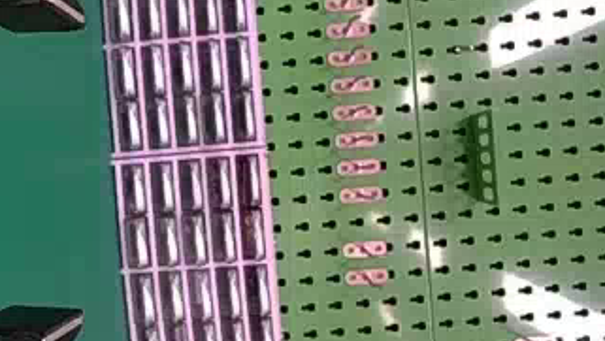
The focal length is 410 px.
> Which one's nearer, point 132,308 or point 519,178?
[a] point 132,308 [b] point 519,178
a
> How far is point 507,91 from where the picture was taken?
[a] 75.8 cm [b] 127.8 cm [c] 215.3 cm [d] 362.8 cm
a
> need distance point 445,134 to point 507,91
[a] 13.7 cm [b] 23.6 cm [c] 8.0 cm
a
